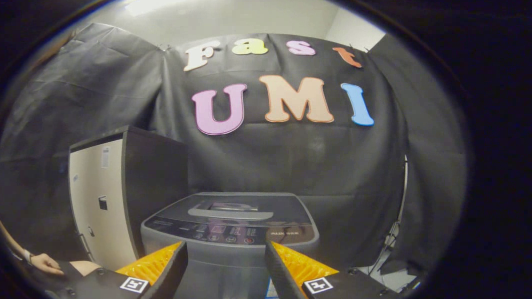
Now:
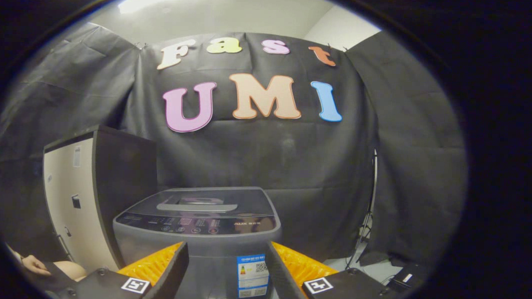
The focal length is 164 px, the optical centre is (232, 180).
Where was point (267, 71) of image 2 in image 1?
[297, 72]
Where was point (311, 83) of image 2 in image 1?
[341, 85]
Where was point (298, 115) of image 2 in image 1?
[331, 118]
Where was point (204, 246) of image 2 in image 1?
[230, 254]
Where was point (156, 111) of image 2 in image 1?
[186, 113]
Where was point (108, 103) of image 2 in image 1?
[136, 104]
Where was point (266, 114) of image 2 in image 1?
[299, 117]
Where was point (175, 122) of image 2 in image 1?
[205, 124]
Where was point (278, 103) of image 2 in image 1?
[311, 106]
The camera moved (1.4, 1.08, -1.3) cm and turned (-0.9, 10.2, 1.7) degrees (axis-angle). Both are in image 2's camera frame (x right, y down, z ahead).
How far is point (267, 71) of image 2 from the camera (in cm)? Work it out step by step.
Match in image 1: (297, 72)
Lens distortion: too large to triangulate
Depth ≈ 66.7 cm
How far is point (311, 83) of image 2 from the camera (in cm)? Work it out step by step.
Match in image 1: (341, 85)
Lens distortion: too large to triangulate
Depth ≈ 66.5 cm
